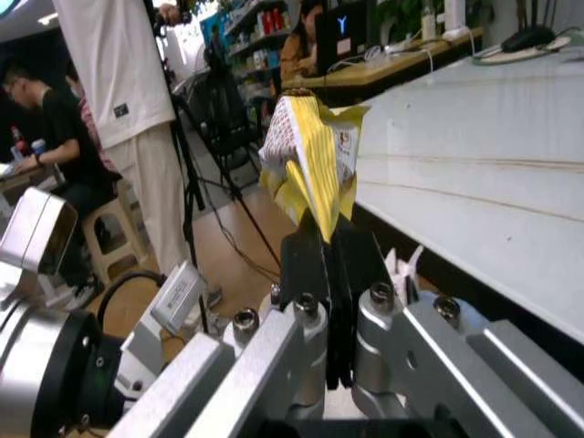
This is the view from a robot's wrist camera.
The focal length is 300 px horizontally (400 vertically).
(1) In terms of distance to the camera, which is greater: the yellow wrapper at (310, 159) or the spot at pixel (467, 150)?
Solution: The spot at pixel (467, 150)
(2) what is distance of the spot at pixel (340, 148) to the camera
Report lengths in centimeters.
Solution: 13.4 centimeters
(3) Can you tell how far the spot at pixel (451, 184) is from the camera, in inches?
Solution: 13.0 inches
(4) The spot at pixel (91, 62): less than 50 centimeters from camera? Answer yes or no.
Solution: No
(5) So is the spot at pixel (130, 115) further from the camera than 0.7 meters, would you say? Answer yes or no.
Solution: Yes
